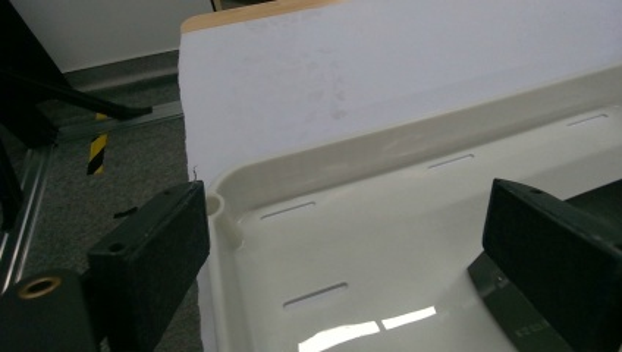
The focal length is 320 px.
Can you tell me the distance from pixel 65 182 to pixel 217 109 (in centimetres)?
111.1

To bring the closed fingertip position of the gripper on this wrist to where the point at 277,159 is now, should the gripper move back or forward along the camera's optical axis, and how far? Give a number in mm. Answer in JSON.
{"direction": "forward", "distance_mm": 72}

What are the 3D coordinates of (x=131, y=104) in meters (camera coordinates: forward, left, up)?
(1.275, 0.725, 0.288)

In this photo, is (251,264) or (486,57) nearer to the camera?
(251,264)

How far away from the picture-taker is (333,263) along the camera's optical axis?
17.9 cm

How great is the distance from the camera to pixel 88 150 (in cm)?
115.9

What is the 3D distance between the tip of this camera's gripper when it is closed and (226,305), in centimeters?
7.9

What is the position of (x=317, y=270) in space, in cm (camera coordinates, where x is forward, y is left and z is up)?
(17.7, -0.3, -5.3)

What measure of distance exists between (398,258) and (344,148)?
0.071 m

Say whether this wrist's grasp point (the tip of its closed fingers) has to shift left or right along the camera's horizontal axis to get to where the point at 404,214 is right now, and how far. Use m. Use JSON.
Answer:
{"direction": "right", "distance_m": 0.047}

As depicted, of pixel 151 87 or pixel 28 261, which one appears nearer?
pixel 28 261

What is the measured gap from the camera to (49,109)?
131.0 cm

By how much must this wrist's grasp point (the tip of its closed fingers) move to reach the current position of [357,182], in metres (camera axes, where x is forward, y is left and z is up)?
(0.098, -0.021, 0.003)

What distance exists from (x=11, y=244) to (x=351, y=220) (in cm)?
118.9

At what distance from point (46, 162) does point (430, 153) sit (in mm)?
1382

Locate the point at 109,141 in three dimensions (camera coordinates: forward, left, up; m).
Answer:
(1.179, 0.753, 0.130)

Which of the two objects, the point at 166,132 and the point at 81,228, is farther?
the point at 166,132

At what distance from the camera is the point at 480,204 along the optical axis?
0.196 metres

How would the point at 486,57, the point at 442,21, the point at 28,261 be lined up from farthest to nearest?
the point at 28,261 > the point at 442,21 > the point at 486,57

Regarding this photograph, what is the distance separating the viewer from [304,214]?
7.85 inches

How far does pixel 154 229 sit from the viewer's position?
6.9 cm

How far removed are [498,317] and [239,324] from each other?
126 millimetres

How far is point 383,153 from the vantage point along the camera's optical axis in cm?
20.4

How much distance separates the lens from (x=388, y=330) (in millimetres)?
156

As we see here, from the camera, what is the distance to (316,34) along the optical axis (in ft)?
1.089

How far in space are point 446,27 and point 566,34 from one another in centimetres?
11.3

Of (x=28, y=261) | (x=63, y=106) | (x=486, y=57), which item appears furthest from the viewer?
(x=63, y=106)
